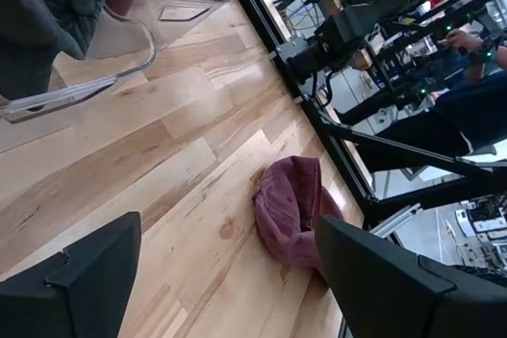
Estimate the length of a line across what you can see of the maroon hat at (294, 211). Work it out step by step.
Physical span ≈ 16.5 cm
Opposite edges: (274, 162), (319, 268)
Apparent span = √((319 - 274)² + (268 - 162)²) = 115 px
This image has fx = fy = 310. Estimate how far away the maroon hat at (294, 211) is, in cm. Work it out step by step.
Distance from the camera = focal length × physical span / apparent span = 310 × 16.5 / 115 = 44.5 cm
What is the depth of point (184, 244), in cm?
32.4
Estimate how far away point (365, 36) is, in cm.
54.9
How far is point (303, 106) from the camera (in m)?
0.673
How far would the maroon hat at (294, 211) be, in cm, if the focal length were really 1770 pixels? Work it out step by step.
Distance from the camera = focal length × physical span / apparent span = 1770 × 16.5 / 115 = 254.0 cm
